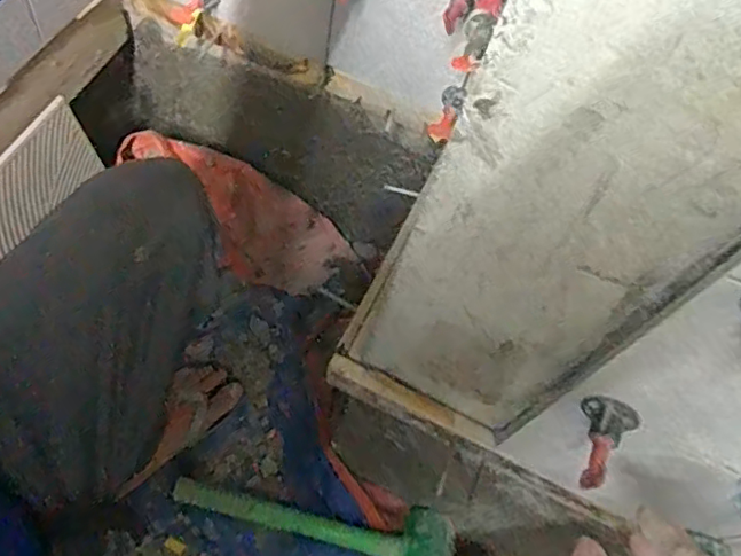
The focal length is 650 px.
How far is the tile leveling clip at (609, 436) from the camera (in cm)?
37.2
